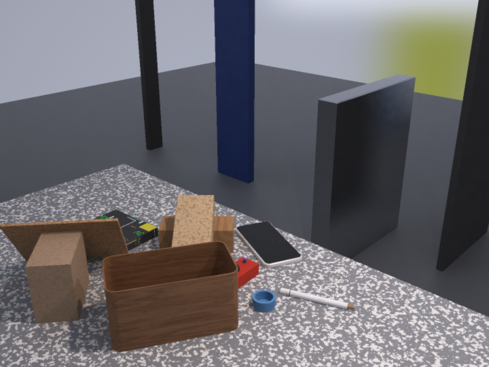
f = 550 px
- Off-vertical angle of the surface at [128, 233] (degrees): 90
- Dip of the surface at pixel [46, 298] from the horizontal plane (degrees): 90
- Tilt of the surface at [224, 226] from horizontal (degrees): 0
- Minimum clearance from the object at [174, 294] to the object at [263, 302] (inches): 1.2
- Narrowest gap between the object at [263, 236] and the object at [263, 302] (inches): 3.4
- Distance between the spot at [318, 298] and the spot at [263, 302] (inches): 3.4
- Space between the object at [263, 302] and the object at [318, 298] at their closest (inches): 0.8
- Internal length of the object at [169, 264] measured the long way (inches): 6.7
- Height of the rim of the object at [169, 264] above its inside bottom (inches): 3.6
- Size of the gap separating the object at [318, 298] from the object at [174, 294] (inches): 3.1
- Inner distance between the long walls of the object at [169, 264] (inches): 3.4
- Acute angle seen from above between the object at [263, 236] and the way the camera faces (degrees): 22
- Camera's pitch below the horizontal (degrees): 23
